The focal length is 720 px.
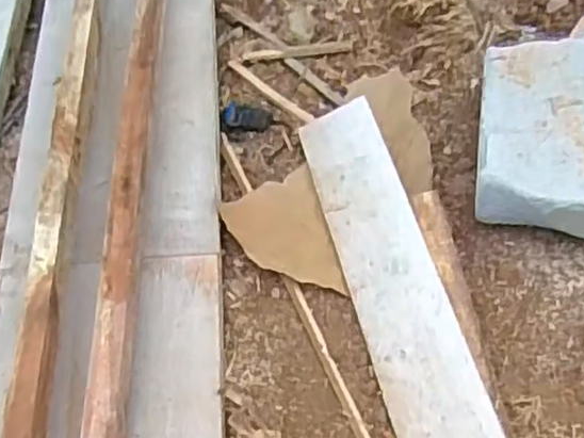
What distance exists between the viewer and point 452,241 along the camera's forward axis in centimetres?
96.5

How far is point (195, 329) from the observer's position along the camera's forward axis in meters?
0.913

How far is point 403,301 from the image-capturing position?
0.938 metres

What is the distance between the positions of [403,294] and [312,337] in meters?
0.131

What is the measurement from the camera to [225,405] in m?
0.865

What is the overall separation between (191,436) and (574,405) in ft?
1.522

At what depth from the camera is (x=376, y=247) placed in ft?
3.224

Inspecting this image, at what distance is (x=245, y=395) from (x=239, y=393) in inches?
0.51

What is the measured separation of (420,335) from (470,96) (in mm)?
421

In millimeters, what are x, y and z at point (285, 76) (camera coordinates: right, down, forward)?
(-13, -248, 1263)

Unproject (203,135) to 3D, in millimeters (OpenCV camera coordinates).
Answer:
(-136, -126, 1102)

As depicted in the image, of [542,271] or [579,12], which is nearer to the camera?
[542,271]

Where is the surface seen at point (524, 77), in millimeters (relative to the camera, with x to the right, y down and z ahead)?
(313, -190, 985)

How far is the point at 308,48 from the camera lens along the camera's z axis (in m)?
1.297

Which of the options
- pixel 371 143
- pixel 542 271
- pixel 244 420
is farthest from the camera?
pixel 371 143

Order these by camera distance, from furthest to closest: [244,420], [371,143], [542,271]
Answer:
[371,143] → [542,271] → [244,420]

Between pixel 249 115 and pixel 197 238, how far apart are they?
0.847 feet

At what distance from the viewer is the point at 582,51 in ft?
3.238

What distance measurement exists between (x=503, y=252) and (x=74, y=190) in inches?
22.84

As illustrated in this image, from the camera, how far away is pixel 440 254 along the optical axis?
955 mm

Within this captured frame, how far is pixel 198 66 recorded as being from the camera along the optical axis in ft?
3.814

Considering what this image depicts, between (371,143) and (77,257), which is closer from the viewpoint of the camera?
(77,257)
